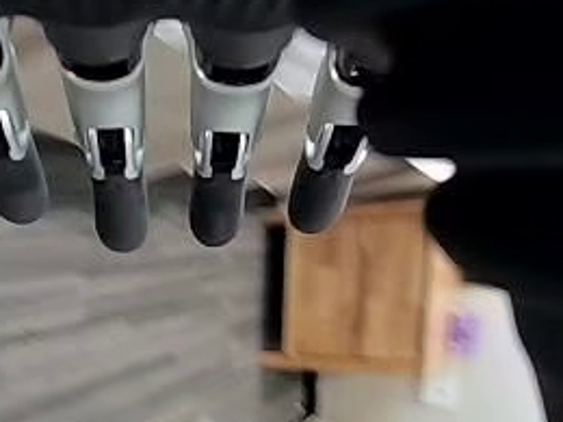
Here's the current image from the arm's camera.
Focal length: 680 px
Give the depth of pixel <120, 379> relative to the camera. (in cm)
106.9

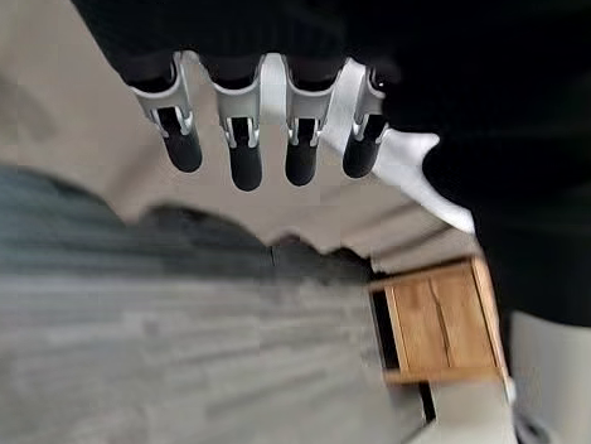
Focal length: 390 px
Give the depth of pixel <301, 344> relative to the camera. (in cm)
105.5

